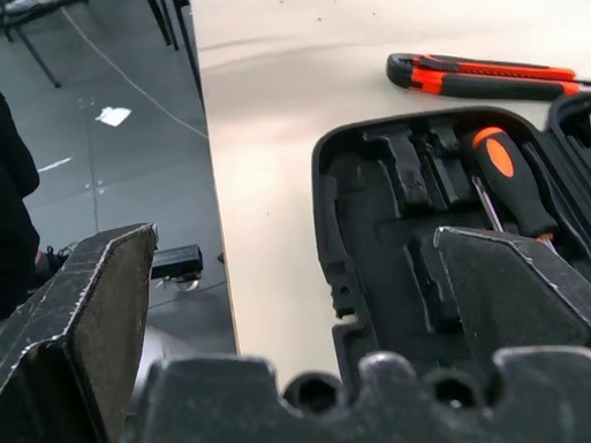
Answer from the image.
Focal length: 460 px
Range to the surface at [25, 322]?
2.3 inches
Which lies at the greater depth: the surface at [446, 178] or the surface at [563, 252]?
The surface at [446, 178]
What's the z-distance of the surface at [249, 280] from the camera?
10.4 inches
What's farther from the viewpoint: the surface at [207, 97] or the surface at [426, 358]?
The surface at [207, 97]
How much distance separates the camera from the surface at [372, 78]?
14.7 inches
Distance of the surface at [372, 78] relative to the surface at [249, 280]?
8.1 inches
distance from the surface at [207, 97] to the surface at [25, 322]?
13.3 inches
